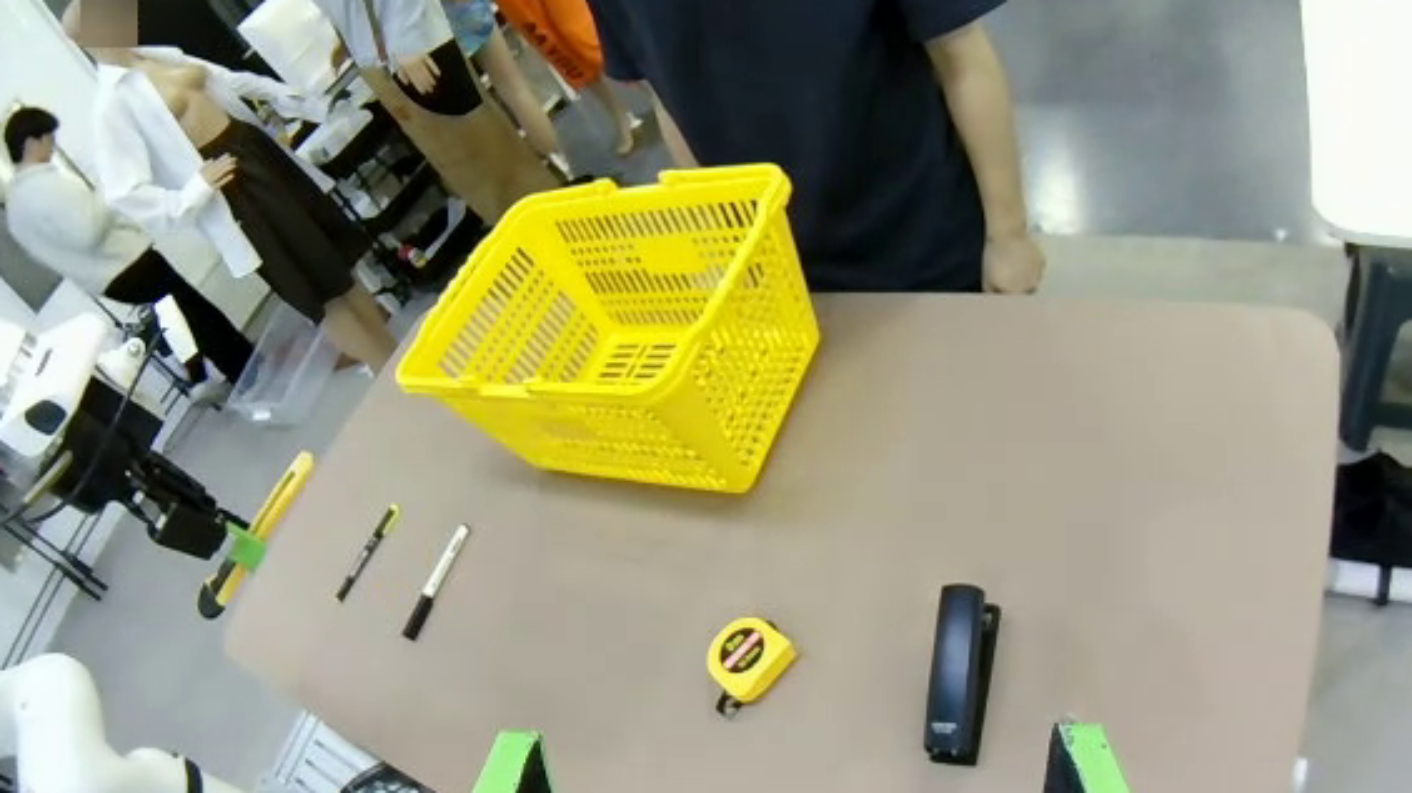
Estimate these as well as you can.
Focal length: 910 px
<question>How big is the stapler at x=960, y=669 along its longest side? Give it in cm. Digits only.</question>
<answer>12.0</answer>
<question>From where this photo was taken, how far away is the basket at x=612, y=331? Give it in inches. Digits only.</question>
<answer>39.5</answer>
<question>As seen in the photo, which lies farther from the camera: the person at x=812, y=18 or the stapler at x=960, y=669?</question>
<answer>person</answer>
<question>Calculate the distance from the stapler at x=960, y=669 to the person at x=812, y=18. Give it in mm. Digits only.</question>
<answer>631</answer>
